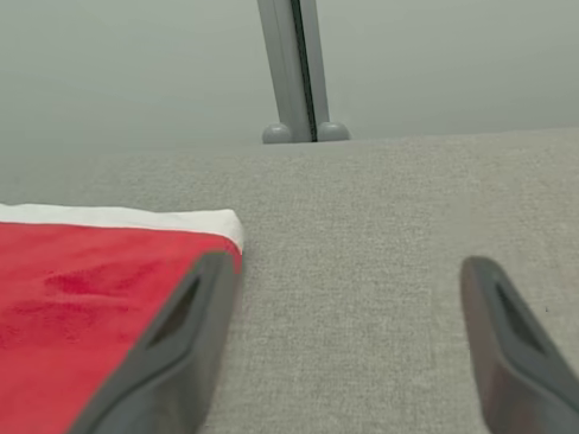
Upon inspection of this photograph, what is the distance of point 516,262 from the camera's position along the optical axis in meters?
0.282

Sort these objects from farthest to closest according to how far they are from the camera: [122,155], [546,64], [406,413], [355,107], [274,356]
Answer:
[355,107] > [546,64] > [122,155] > [274,356] > [406,413]

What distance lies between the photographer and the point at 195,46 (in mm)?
709

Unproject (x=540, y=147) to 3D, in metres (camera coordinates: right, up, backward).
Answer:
(0.174, 0.049, -0.389)

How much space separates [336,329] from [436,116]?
498mm

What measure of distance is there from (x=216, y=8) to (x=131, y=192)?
13.86 inches

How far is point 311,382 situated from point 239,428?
3.4 cm

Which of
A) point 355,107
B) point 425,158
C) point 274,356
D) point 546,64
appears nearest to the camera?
point 274,356

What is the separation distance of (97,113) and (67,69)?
62 millimetres

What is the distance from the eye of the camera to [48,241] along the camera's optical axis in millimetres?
282

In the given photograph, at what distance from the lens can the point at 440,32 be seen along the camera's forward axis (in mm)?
646

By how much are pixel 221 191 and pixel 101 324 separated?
164 millimetres

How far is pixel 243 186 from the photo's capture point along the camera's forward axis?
1.280ft

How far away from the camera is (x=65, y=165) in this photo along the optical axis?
1.548 feet

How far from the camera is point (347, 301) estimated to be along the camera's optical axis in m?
0.275

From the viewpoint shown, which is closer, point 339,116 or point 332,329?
point 332,329

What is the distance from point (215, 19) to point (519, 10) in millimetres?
342

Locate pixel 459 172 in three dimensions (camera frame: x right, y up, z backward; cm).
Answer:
(11.1, 3.0, -36.9)

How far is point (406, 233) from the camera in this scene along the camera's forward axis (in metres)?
0.316

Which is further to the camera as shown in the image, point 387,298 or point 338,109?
point 338,109

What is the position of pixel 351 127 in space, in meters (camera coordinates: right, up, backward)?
(0.079, 0.113, -0.730)

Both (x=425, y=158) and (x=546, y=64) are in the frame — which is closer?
(x=425, y=158)

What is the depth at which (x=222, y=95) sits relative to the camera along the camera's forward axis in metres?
0.737
